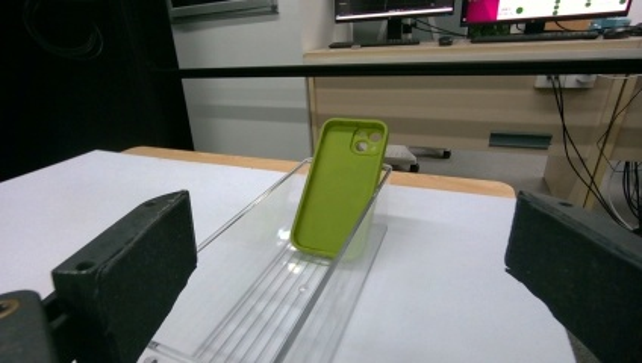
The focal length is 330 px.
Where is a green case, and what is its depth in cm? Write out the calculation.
Position in the image: (344, 176)
Edges: (318, 254), (361, 120)
Size in pixels = √((361 − 318)² + (254 − 120)²) = 141 px
Real size ≈ 15.3 cm
Distance = focal length × real size / size in pixels = 330 × 15.3 / 141 = 35.8 cm
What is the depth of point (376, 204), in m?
0.29
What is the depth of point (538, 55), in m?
1.16
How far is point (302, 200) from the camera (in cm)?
34.2
